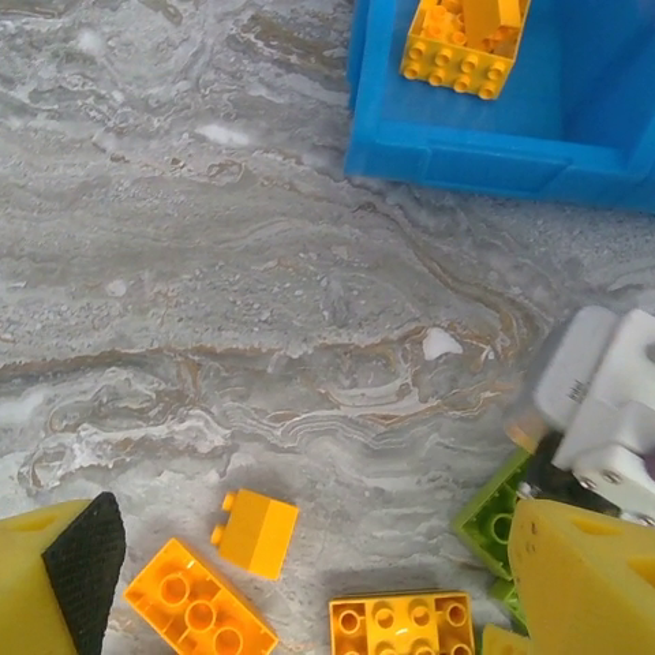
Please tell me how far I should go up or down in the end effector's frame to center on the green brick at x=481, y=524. Down 12.0 cm
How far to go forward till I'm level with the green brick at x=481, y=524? About 11.9 cm
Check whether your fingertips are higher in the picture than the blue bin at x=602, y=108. No
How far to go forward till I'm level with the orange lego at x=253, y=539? About 10.0 cm
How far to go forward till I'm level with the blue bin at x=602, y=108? About 25.2 cm
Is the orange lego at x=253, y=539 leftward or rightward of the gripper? Left
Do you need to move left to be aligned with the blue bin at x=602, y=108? No
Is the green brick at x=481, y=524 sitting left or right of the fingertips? Right
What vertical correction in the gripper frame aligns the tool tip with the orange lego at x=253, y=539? Down 11.1 cm
